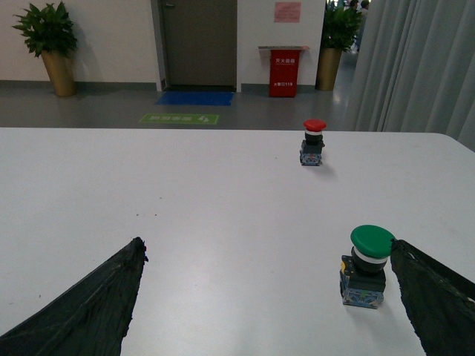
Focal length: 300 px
With image rows numbered from the top starting at zero, is the row number of the red-capped push-button seen at (312, 143) smaller than that of the green-capped push-button seen at (369, 265)?
Answer:
Yes.
Trimming the image upward from its lower edge, which of the red-capped push-button seen at (312, 143) or the green-capped push-button seen at (369, 265) is the first to be trimmed off?
Answer:
The green-capped push-button.
If the red-capped push-button seen at (312, 143) were pushed a little toward the right edge of the frame, would it get farther from the centre?
Answer:
Yes.
Which side of the gripper, left or right, faces toward the green-capped push-button seen at (369, 265) in the camera image?
Answer:
Right.
Should someone push the red-capped push-button seen at (312, 143) rightward, as the camera sees it, to bring it within the gripper's reach?
Answer:
No.
Suppose the lens is sharp at the distance of the green-capped push-button seen at (369, 265). Is the red-capped push-button seen at (312, 143) blurry from being in front of the focus or behind the focus?
Answer:
Behind the focus.
